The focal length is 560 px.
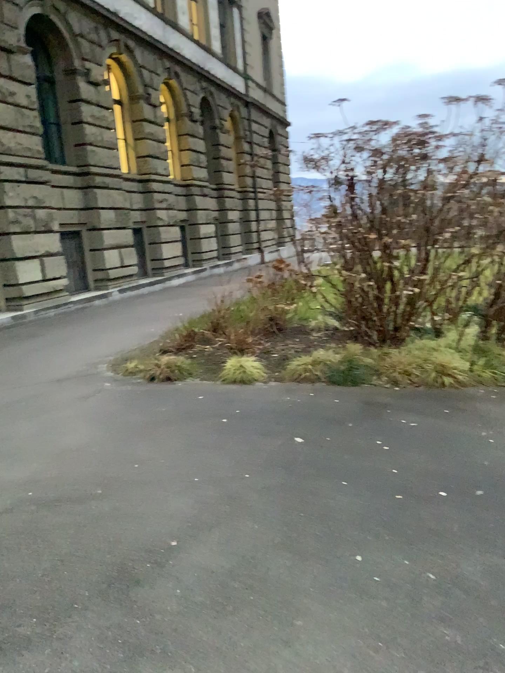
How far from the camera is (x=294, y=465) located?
3.62 m

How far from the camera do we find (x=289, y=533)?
112 inches

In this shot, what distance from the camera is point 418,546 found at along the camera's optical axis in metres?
2.68

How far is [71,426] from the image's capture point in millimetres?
4621

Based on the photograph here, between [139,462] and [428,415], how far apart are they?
87.4 inches

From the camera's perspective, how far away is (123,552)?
276 cm

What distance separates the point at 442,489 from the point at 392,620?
118 centimetres

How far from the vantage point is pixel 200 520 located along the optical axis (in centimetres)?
301

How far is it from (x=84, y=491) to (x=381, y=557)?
1.83 m

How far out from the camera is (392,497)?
316cm

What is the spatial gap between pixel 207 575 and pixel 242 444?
152 cm

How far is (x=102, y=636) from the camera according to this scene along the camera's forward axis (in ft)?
7.22

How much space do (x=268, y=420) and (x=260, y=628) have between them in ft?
7.54

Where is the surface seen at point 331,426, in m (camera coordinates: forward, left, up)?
(4.26, -0.61, -0.74)

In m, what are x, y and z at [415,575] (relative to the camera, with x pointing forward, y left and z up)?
(2.46, -0.72, -1.09)

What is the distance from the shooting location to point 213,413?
4.70 m

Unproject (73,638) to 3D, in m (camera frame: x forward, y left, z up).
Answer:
(2.20, 0.70, -1.22)
